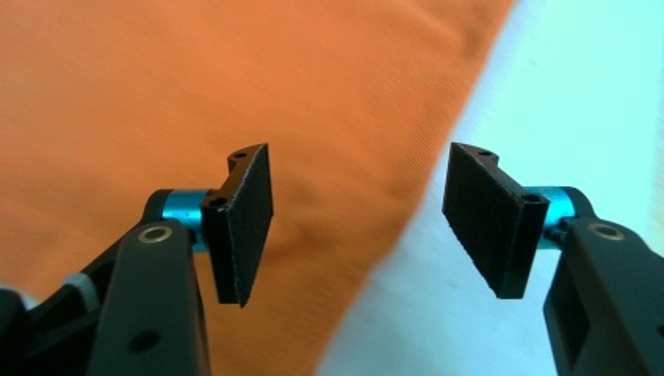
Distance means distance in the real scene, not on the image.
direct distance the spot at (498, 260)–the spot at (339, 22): 5.8 in.
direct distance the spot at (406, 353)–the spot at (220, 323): 2.6 in.
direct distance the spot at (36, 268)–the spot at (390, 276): 5.2 in.
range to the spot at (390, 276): 5.1 in.
